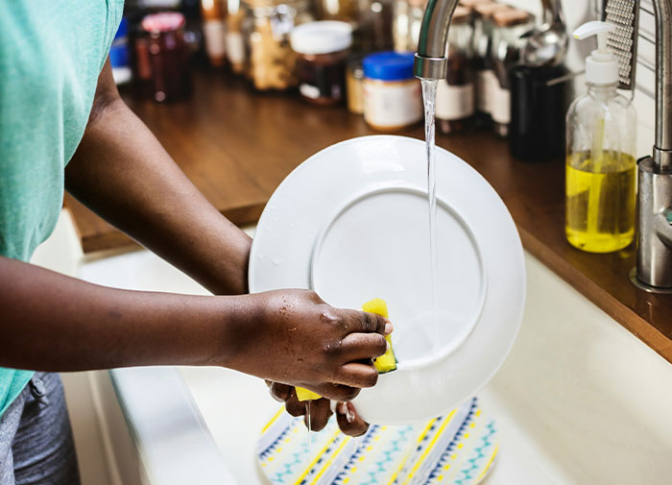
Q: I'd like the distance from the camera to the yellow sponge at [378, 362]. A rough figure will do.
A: It's about 111 cm away.
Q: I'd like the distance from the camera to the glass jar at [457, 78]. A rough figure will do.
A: It's about 159 cm away.
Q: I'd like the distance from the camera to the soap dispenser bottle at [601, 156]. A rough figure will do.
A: It's about 129 cm away.
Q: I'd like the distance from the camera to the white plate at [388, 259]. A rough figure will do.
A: It's about 121 cm away.
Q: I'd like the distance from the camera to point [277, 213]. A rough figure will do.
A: It's about 116 cm away.
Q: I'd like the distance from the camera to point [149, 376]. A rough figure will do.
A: It's about 124 cm away.
